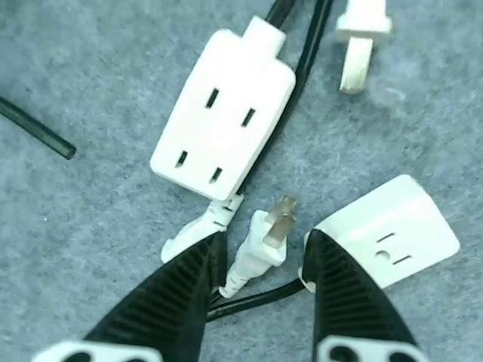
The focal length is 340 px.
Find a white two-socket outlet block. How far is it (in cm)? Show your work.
Position in the image: (235, 93)
Endpoints: (188, 188), (270, 25)
Size in pixels = sqrt((270 - 188)^2 + (188 - 25)^2) = 182 px
True size ≈ 5.5 cm
Depth = focal length * true size / size in pixels = 340 * 5.5 / 182 = 10.3 cm
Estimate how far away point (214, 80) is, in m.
0.098
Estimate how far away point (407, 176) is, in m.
0.125
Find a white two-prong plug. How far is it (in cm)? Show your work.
Position in the image: (262, 252)
Endpoints: (244, 241), (284, 260)
Size in pixels = sqrt((284 - 244)^2 + (260 - 241)^2) = 44 px
True size ≈ 1.6 cm
Depth = focal length * true size / size in pixels = 340 * 1.6 / 44 = 12.4 cm
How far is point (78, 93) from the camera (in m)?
0.119
